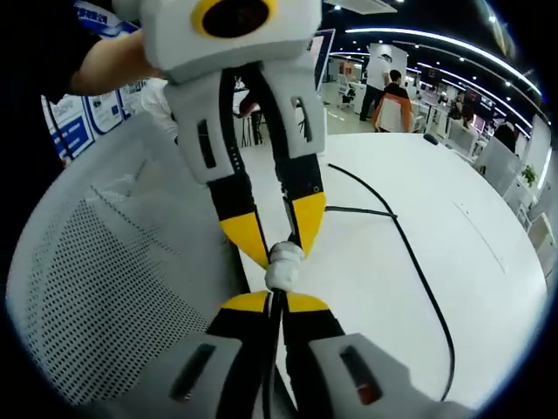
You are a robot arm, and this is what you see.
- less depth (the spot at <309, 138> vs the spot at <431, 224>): the spot at <309, 138>
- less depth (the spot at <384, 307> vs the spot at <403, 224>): the spot at <384, 307>
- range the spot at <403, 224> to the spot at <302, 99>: 33.4cm
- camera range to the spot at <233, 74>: 8.2cm
